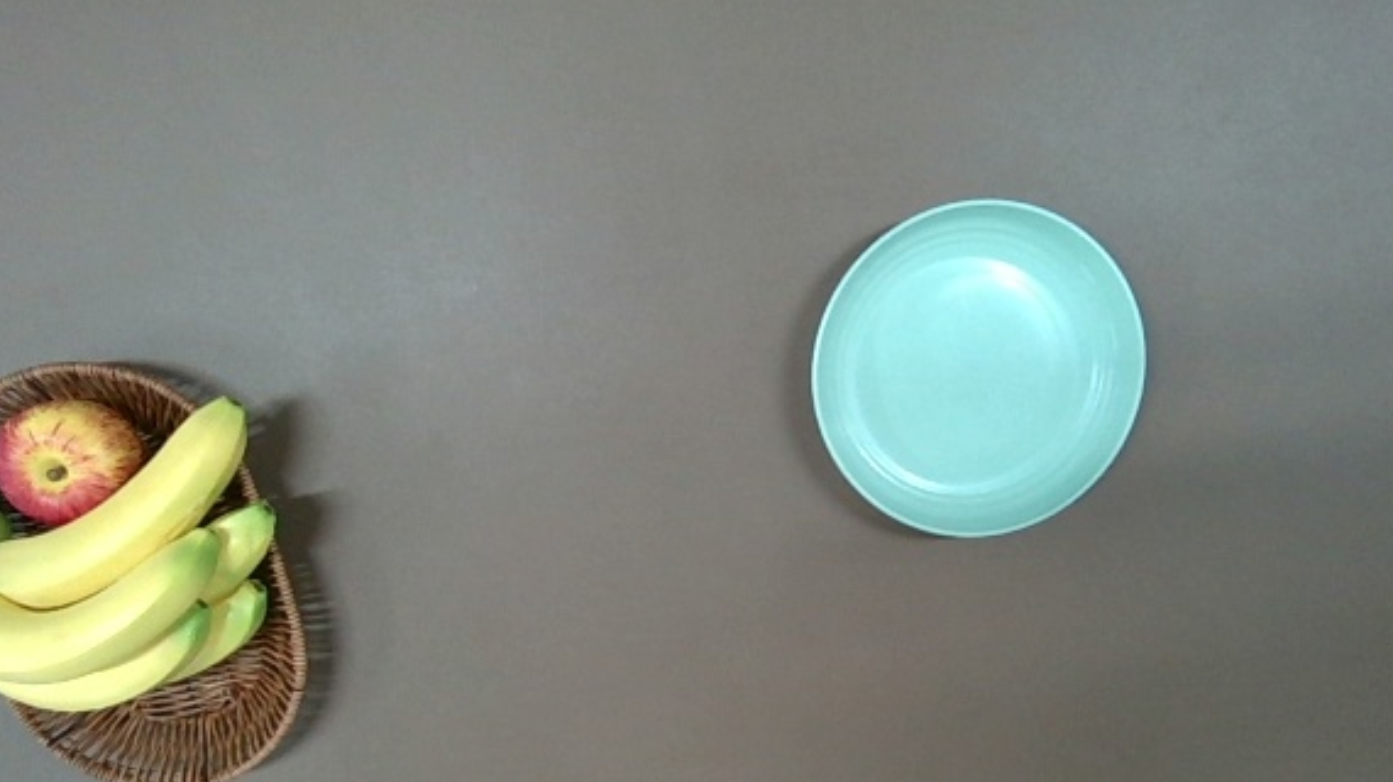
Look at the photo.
Prompt: Suppose a drawer is sized exactly for the red-yellow apple. Could the pale mint-green plate located at <978, 355> go in it?
A) no
B) yes
Response: A)

Prompt: If someone assumed the pale mint-green plate located at <978, 355> was exactly as large as the red-yellow apple, would they overestimate or underestimate the size of the pale mint-green plate located at <978, 355>?
A) overestimate
B) underestimate
Response: B)

